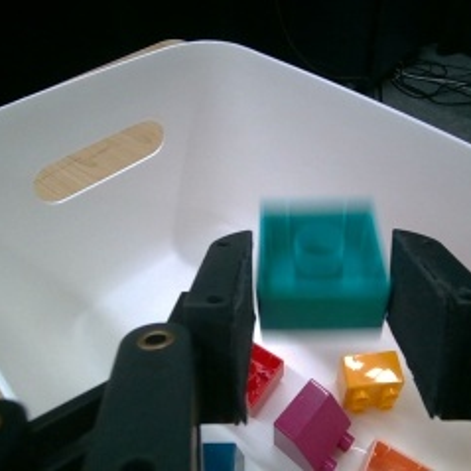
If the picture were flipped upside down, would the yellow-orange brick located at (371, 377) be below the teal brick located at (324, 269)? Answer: No
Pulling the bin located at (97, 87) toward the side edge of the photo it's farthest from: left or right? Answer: Right
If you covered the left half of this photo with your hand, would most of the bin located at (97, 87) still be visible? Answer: No
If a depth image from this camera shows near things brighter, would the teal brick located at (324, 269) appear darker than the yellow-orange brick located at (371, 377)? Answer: No
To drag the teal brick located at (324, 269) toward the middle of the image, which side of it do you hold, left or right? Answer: Left
